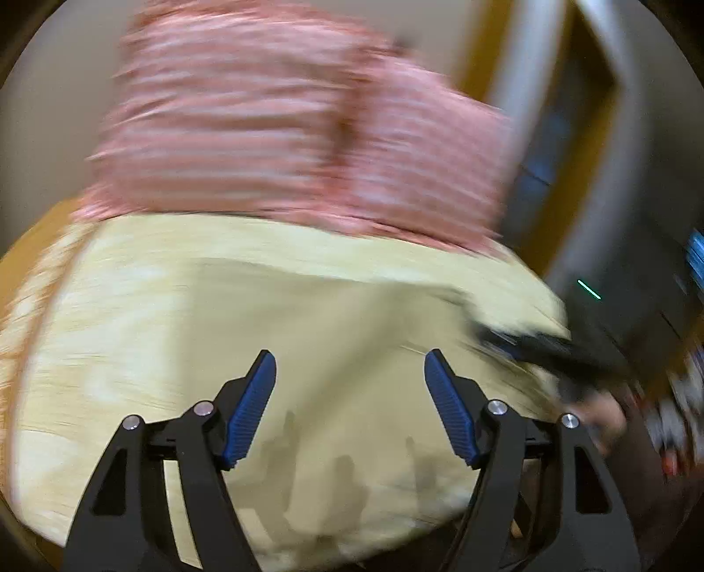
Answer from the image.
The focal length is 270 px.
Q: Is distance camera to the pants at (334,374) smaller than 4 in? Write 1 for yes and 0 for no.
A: 0
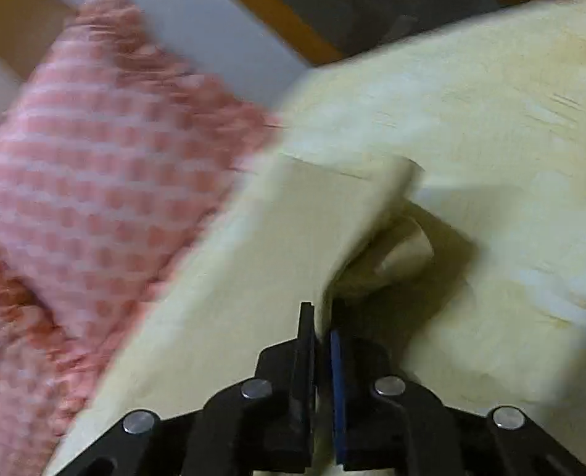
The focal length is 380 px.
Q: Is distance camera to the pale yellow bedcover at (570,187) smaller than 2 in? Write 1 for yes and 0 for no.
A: 0
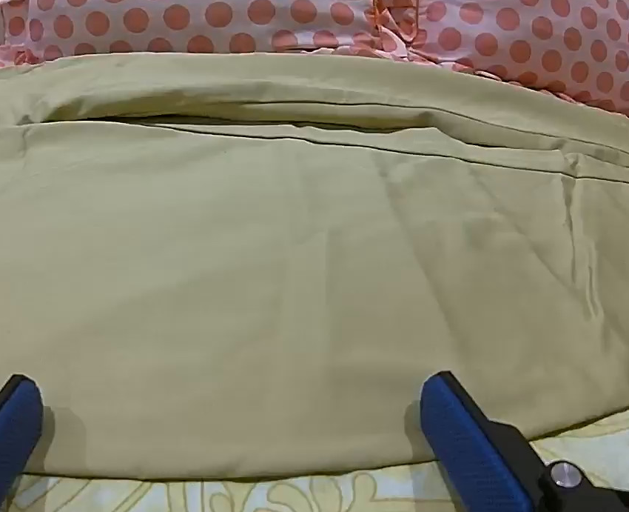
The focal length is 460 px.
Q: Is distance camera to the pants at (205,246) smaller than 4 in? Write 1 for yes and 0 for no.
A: 0
